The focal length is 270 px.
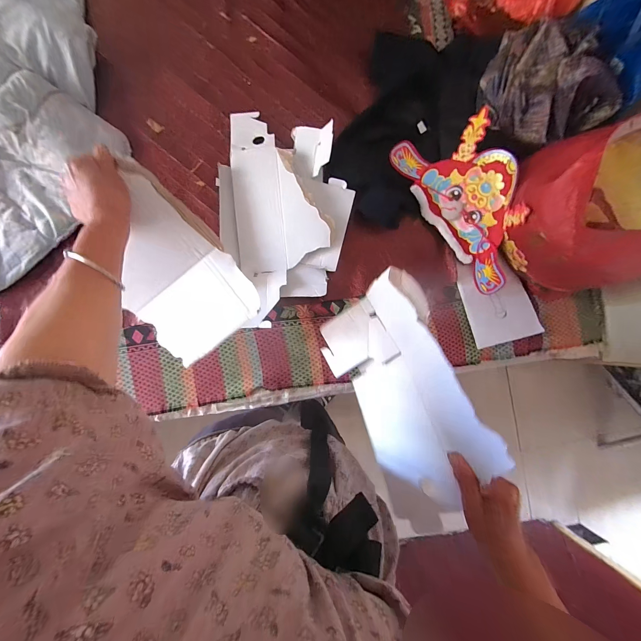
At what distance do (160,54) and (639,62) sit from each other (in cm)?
105.8

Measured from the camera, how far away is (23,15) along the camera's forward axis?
0.593 meters

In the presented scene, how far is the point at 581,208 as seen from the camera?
1.529ft

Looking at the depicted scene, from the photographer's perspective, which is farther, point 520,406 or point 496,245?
point 520,406

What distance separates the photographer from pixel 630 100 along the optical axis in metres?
0.545

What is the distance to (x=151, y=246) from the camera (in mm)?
481

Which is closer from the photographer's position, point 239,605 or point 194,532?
point 239,605

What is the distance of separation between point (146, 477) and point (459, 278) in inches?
29.87

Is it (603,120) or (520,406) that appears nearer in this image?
(603,120)

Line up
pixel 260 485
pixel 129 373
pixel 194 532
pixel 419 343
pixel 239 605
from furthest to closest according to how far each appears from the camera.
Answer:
pixel 129 373, pixel 419 343, pixel 260 485, pixel 194 532, pixel 239 605

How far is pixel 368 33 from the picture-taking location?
741 millimetres

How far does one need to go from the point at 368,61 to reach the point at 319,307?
688 millimetres

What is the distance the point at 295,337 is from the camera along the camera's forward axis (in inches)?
27.57

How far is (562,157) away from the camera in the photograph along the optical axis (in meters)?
0.537

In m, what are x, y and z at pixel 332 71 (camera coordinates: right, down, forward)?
(0.033, -0.680, 0.747)

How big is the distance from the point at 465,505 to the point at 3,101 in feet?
3.674

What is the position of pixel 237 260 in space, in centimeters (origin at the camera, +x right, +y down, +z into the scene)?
(-21.0, -15.1, 69.3)

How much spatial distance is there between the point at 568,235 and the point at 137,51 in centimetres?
108.7

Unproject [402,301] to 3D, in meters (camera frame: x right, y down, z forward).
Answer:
(0.126, -0.029, 0.420)

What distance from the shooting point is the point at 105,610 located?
138 mm

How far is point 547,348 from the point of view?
75.2 cm

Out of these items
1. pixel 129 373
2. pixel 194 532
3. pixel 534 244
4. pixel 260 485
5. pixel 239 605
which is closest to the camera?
pixel 239 605

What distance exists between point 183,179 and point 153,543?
0.753m
